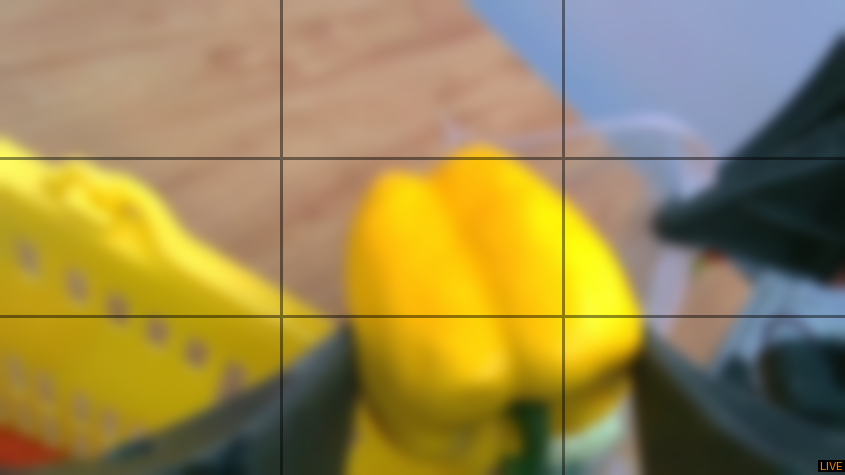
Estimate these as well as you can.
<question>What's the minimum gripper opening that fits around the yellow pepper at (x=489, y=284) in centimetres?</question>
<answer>6.8 cm</answer>
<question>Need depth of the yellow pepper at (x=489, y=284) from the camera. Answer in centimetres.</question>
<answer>12.9 cm</answer>
